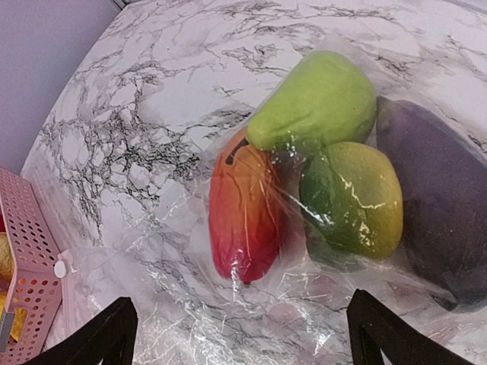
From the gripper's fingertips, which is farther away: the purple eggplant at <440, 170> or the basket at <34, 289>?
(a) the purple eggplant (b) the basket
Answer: (b)
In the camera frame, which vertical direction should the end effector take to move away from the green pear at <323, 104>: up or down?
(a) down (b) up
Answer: (a)
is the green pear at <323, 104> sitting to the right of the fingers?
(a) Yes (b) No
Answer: (a)
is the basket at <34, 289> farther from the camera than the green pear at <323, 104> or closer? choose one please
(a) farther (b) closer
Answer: (a)
